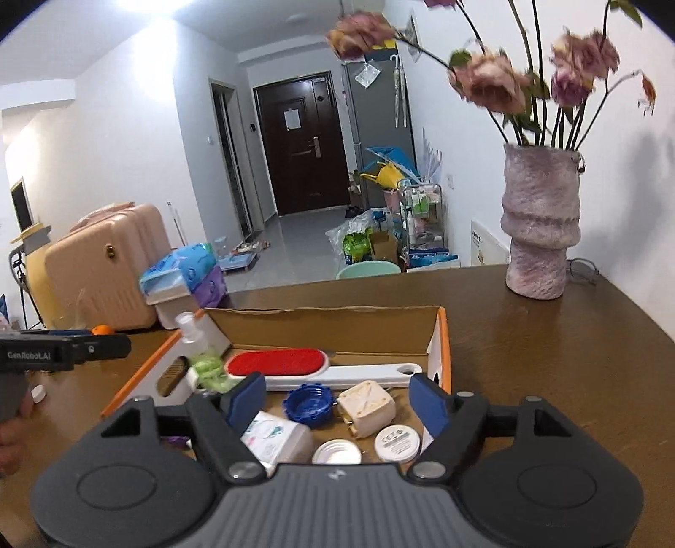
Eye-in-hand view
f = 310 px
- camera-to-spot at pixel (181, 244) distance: 2.7 meters
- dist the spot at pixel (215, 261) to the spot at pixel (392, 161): 2.2 meters
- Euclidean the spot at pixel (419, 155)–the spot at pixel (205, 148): 2.0 meters
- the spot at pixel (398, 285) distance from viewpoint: 0.5 meters
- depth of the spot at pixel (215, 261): 0.6 meters
